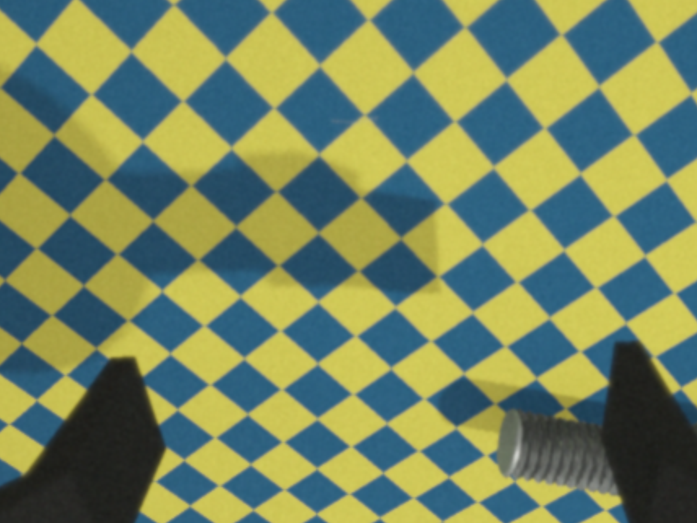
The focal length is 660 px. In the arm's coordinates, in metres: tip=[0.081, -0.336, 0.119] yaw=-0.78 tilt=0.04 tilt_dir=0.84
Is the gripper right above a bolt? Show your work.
Bolt: pixel (585, 457)
Where the gripper would land: (386, 277)
Offset right in the picture ≈ 0.043 m
Offset up in the picture ≈ -0.038 m
Picture right, in the arm's axes = (cos(yaw), sin(yaw)) = (cos(-0.78), sin(-0.78)) = (0.711, -0.703)
Picture up, in the arm's axes = (-sin(yaw), cos(yaw)) = (0.703, 0.711)
Move = offset right · picture right + offset up · picture up = 0.043 · (0.711, -0.703) + (-0.038) · (0.703, 0.711) = (0.004, -0.057) m
Target = tip + move = (0.081, -0.336) + (0.004, -0.057) = (0.085, -0.393) m
Distance to move = √(0.004² + (-0.057)²) = 0.057 m
Lined up (within 0.02 m)? 0.057 ≥ 0.02, so no
